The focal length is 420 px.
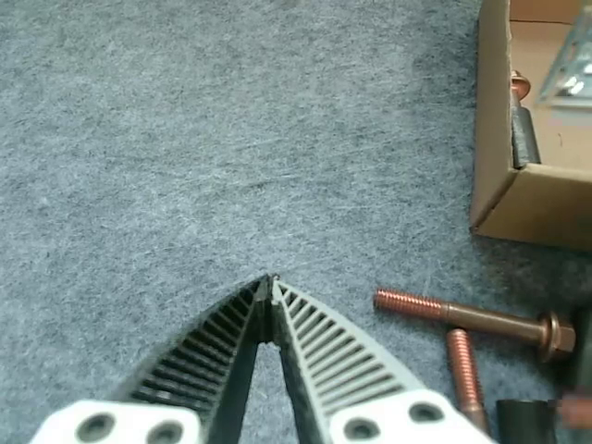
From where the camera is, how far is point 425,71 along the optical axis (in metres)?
0.238

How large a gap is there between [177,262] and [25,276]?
7.4 centimetres

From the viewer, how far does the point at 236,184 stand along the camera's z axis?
0.705ft

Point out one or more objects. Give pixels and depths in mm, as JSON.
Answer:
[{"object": "sleeve", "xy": [523, 121], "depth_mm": 195}]

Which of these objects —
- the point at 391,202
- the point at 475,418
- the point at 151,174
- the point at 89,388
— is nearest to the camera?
the point at 475,418

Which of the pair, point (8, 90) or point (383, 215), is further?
point (8, 90)

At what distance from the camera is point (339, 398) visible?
0.271ft

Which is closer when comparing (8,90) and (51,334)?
(51,334)

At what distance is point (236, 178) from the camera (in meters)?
0.216

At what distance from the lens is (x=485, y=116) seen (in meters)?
0.201

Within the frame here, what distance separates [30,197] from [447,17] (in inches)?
10.30

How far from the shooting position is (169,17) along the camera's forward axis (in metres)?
0.279

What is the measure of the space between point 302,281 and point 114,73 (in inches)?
7.10

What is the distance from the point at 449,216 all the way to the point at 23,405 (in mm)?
203

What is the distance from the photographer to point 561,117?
0.213 meters

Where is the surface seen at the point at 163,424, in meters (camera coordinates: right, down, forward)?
(-0.023, 0.035, 0.072)

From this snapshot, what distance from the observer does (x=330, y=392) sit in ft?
0.276

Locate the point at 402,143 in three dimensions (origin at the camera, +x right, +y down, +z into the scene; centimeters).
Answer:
(5.6, -4.1, 21.7)
